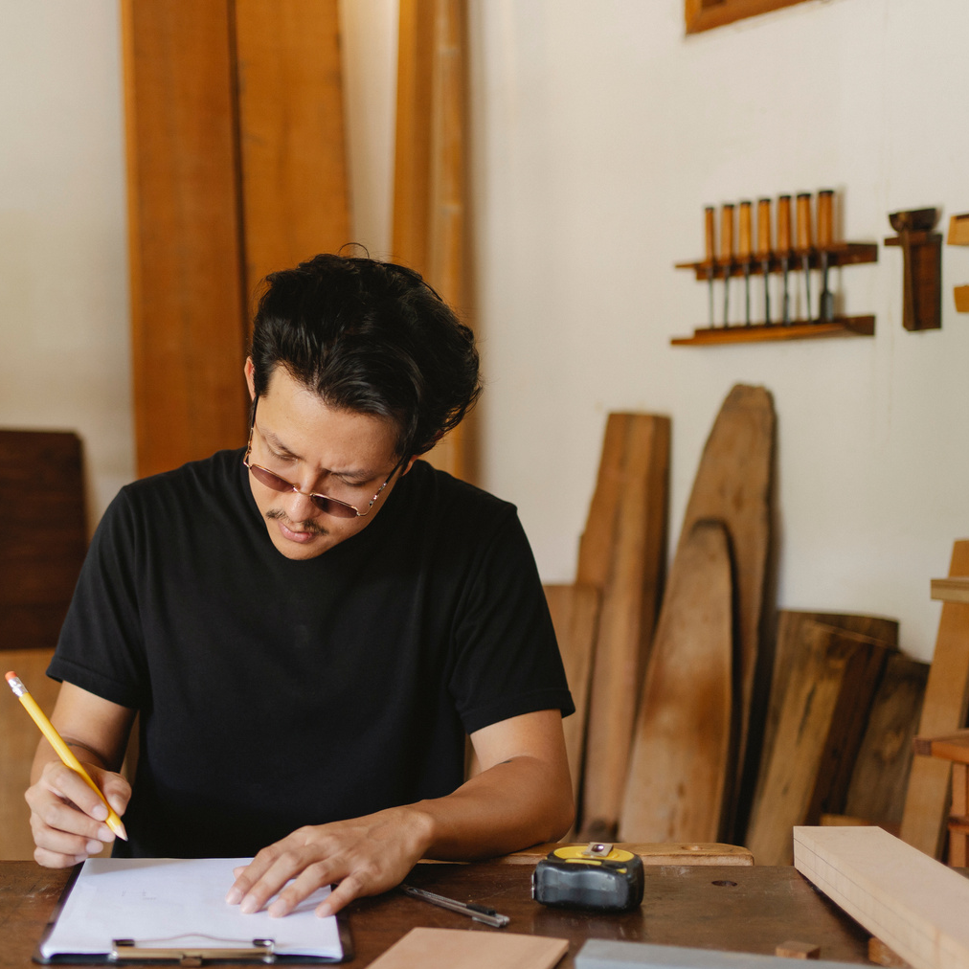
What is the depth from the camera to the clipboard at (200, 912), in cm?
110.2
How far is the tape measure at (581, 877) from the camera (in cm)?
125.5
